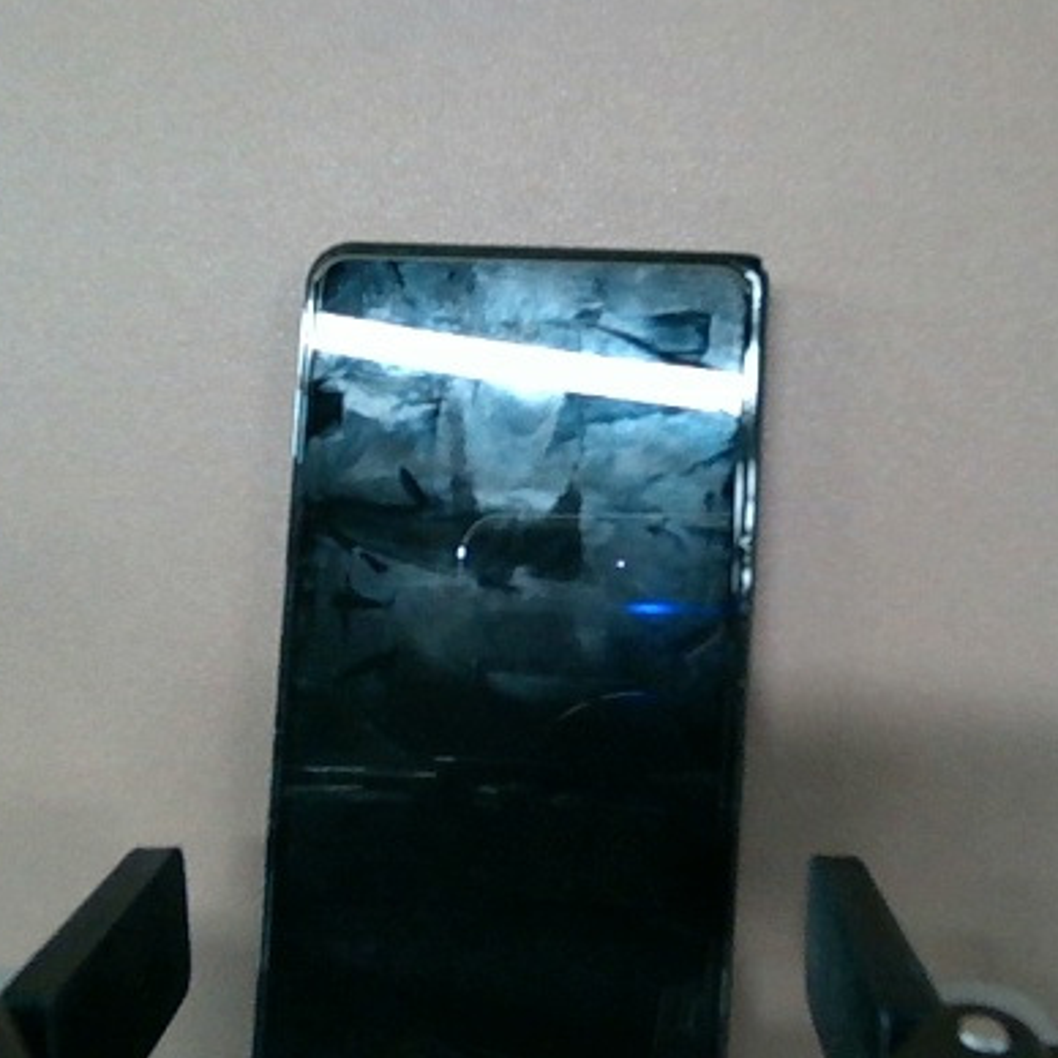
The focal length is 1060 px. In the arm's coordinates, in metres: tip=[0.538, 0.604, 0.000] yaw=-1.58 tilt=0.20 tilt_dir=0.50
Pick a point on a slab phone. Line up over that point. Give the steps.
Slab phone: at (511, 713)
Where the gripper would land: (507, 881)
Offset right in the picture ≈ 0.001 m
Offset up in the picture ≈ 0.027 m
Picture right, in the arm's axes = (cos(yaw), sin(yaw)) = (cos(-1.58), sin(-1.58)) = (-0.009, -1.000)
Picture up, in the arm's axes = (-sin(yaw), cos(yaw)) = (1.000, -0.009)
Move = offset right · picture right + offset up · picture up = 0.001 · (-0.009, -1.000) + 0.027 · (1.000, -0.009) = (0.027, -0.001) m
New position = tip + move = (0.538, 0.604) + (0.027, -0.001) = (0.565, 0.603) m
Length of the move = √(0.027² + (-0.001)²) = 0.027 m
Lined up before moving (within 0.02 m)? 0.027 ≥ 0.02, so no
